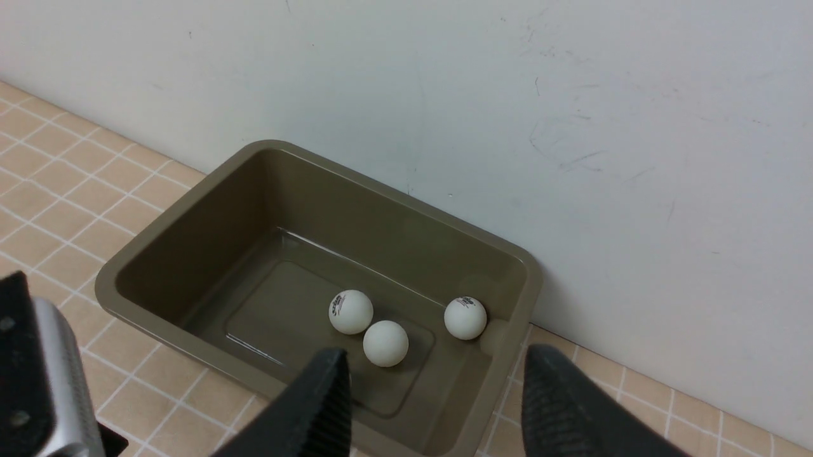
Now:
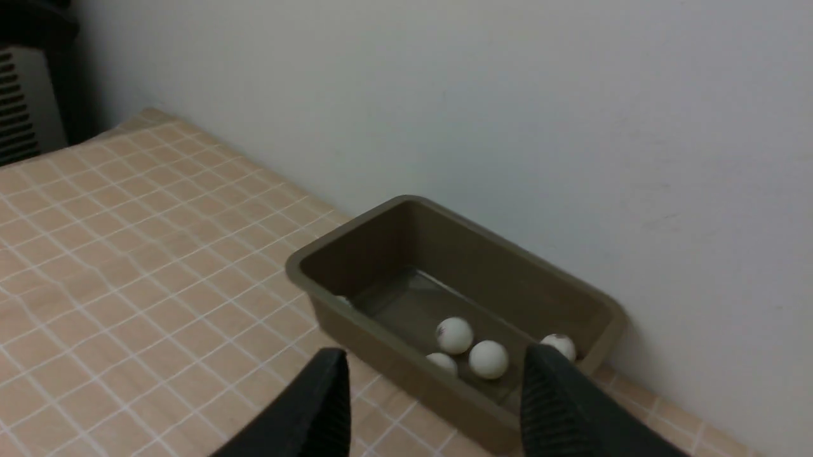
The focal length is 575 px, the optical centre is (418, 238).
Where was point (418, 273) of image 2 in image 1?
[290, 236]
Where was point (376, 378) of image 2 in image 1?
[251, 399]
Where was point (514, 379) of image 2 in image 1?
[421, 358]
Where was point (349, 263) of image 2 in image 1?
[195, 250]
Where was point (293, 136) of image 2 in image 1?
[89, 67]
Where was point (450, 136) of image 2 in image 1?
[302, 65]
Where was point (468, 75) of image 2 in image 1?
out of view
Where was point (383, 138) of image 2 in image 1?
[212, 69]
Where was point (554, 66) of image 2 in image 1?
out of view
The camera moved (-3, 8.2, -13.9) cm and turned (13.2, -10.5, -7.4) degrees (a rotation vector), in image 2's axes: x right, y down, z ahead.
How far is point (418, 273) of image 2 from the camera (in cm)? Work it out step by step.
In image 1: (290, 236)
Lens distortion: small
Without the rotation = (290, 236) rotated by (-13.2, 10.5, 7.4) degrees = (389, 359)
Shift in y = 359 - 273 = 86 px
Pixels from centre = 359 - 238 = 121 px
Depth = (focal length * move down - pixels from centre * move ahead) / shift = (575 * 8.2 - 121 * (-13.9)) / 86 = (4715 - (-1681.9)) / 86 = 6396.9 / 86 = 74.4 cm
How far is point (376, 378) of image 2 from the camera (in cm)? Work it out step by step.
In image 1: (251, 399)
Lens distortion: small
Without the rotation = (251, 399) rotated by (-13.2, 10.5, 7.4) degrees = (322, 526)
Shift in y = 526 - 378 = 148 px
Pixels from centre = 526 - 238 = 288 px
Depth = (focal length * move down - pixels from centre * move ahead) / shift = (575 * 8.2 - 288 * (-13.9)) / 148 = (4715 - (-4003.2)) / 148 = 8718.2 / 148 = 58.9 cm
